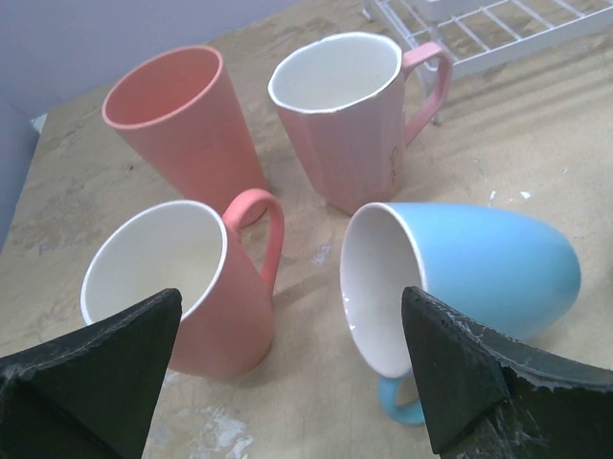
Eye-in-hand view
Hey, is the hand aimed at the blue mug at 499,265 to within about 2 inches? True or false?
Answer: False
